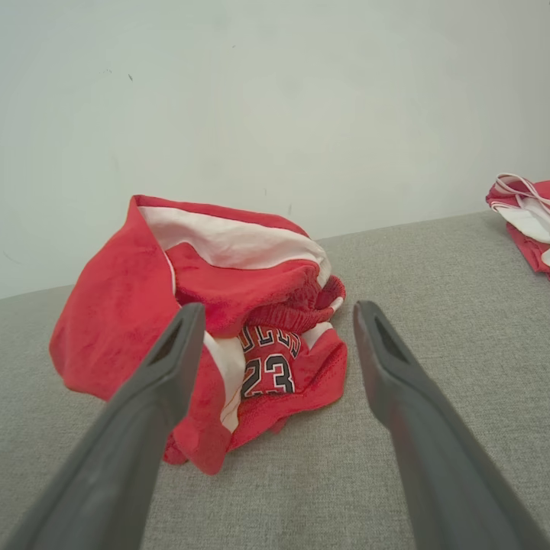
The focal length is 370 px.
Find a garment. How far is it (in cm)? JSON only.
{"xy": [228, 258], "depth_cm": 22.8}
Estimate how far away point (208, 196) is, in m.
0.613
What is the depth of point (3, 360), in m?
0.363
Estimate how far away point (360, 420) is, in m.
0.210
